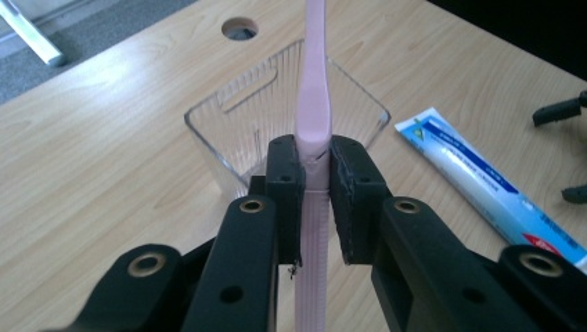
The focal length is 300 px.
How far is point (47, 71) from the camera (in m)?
1.10
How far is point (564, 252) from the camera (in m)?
0.24
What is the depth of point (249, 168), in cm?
29.2
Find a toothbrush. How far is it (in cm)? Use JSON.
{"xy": [312, 115], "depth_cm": 9.9}
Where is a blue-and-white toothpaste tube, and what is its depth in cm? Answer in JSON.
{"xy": [521, 222], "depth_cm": 25.7}
